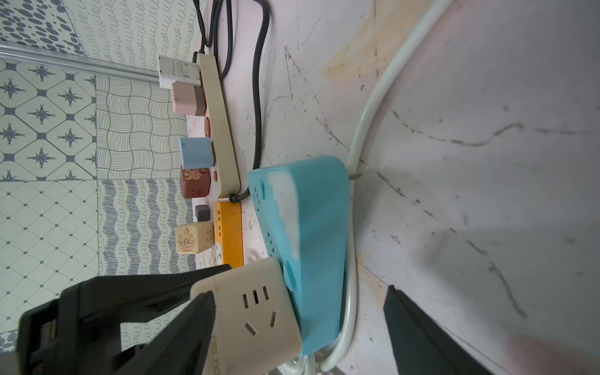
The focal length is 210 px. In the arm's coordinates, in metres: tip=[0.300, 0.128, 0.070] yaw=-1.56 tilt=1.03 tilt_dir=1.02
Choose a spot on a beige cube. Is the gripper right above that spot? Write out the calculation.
Beige cube: pixel (194, 235)
Going straight down, the gripper lands at: (378, 272)
Offset right in the image ~ -0.405 m
Offset up in the image ~ -0.048 m (measured in the arm's xy plane; from this camera angle, the point appears above the landing spot)
Image right, in the arm's axes = (cos(yaw), sin(yaw)) = (cos(-1.56), sin(-1.56)) = (0.011, -1.000)
Image up, in the arm's axes = (-sin(yaw), cos(yaw)) = (1.000, 0.011)
Move = offset right * image right + offset up * image up = -0.405 * (0.011, -1.000) + (-0.048) * (1.000, 0.011) = (-0.052, 0.404) m
Target = tip + move = (0.300, 0.128) + (-0.052, 0.404) = (0.248, 0.532) m
Distance to move = sqrt((-0.052)**2 + 0.404**2) = 0.407 m
Lined up (within 0.02 m)? 0.407 >= 0.02, so no
